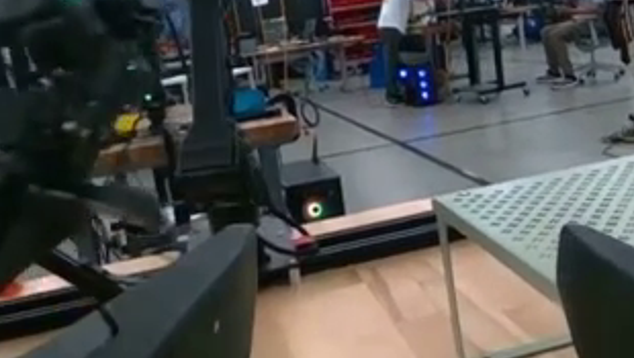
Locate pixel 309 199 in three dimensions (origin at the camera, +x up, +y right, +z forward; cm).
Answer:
(-7.5, -2.2, 254.3)

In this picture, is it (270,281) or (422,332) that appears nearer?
(422,332)

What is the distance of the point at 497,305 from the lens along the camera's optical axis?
2.007 ft

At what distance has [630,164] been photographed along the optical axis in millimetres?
490

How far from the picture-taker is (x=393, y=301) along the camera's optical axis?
2.143 feet

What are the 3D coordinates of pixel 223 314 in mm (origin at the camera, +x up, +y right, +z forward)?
(-17, -12, 88)

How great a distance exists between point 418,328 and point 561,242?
1.660 feet

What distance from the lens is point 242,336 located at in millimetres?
99

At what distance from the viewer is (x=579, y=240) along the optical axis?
9.6 centimetres

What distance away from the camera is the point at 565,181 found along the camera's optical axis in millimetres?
485

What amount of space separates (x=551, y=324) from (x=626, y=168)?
0.505 feet

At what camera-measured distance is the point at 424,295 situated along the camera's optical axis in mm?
657

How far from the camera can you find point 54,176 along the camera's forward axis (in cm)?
46.8

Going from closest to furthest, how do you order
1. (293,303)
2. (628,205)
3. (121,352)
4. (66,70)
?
(121,352) → (628,205) → (66,70) → (293,303)

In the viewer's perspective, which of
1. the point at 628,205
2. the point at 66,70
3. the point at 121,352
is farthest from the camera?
the point at 66,70

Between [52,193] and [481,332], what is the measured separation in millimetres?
358

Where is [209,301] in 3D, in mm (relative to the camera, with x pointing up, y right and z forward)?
(-15, -13, 83)

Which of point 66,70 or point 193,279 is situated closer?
point 193,279

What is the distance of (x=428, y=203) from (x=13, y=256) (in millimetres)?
551

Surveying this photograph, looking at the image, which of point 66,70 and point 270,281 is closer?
point 66,70

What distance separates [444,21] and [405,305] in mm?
4942

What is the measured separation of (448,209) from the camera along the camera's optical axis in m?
0.47

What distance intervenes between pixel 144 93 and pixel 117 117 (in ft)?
0.10
